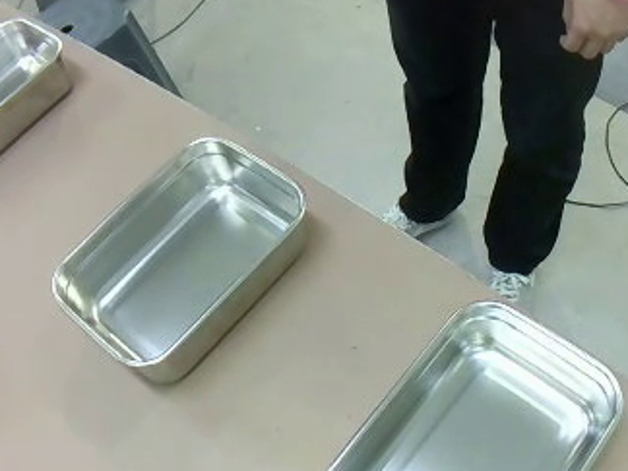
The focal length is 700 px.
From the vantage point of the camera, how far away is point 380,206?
1.71 meters

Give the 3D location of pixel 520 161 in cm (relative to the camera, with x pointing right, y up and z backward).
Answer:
(36.0, 13.5, -119.1)

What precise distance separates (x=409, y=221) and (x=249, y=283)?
1.16 m

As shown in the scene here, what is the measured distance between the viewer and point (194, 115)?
0.66 m

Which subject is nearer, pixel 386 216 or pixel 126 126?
pixel 126 126

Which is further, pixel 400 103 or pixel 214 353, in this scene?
pixel 400 103

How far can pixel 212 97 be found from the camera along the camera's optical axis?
201.8 cm

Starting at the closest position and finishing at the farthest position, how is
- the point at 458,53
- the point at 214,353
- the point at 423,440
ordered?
the point at 423,440, the point at 214,353, the point at 458,53

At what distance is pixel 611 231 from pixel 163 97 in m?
1.24

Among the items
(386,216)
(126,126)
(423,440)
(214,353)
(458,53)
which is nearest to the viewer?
(423,440)

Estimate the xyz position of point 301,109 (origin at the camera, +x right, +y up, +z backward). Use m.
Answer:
(-0.036, 0.352, -1.928)

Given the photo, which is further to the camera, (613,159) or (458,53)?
(613,159)

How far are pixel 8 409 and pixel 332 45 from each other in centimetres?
172.2

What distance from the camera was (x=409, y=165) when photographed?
4.920 feet

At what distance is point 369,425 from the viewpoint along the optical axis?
418mm

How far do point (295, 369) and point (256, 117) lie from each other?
59.42 inches

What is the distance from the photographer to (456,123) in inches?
51.96

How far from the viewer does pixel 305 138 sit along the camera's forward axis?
187.0 centimetres

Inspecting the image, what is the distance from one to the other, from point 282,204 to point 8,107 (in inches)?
12.28

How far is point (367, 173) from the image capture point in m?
1.77

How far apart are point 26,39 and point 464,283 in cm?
54.4

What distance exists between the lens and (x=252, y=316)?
1.747 ft

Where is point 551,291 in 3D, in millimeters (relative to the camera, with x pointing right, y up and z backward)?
(534, -119, -1508)
